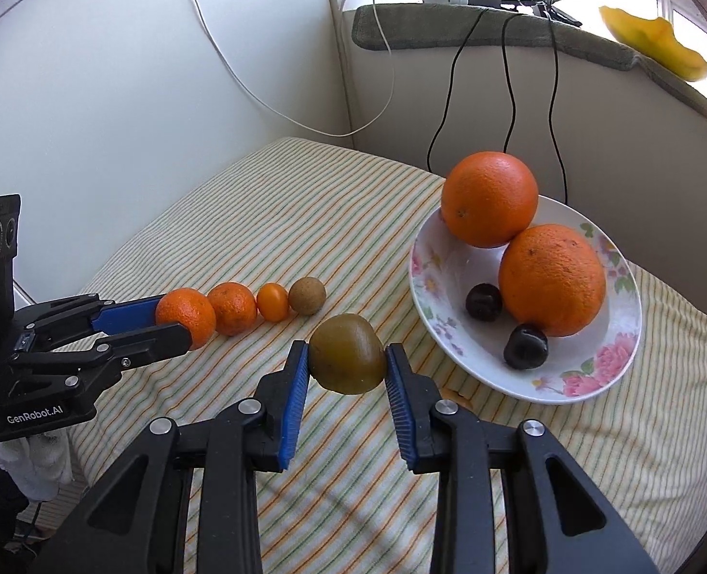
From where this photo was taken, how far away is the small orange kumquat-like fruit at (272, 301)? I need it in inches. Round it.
8
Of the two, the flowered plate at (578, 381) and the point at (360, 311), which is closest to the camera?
flowered plate at (578, 381)
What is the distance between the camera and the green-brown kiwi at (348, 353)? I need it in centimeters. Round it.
11
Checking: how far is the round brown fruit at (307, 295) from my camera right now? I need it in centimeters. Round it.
19
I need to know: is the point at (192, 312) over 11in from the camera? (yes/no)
no
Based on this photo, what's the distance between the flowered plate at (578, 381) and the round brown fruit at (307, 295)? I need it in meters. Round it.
0.18
